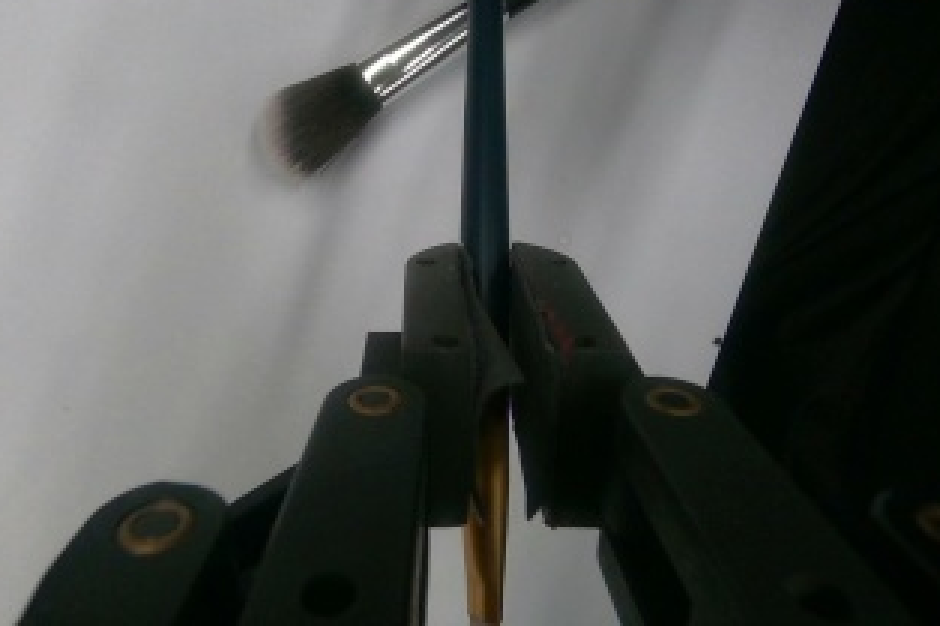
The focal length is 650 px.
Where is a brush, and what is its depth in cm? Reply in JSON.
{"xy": [318, 112], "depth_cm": 18.4}
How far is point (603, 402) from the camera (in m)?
0.076
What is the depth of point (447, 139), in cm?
19.9
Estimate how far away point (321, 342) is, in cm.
20.0
